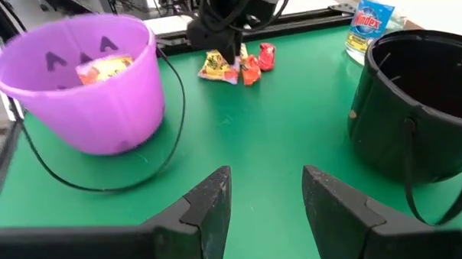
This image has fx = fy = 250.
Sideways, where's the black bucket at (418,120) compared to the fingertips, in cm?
right: 15.5
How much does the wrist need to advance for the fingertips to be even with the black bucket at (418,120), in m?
0.128
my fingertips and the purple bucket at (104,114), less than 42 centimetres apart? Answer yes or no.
yes
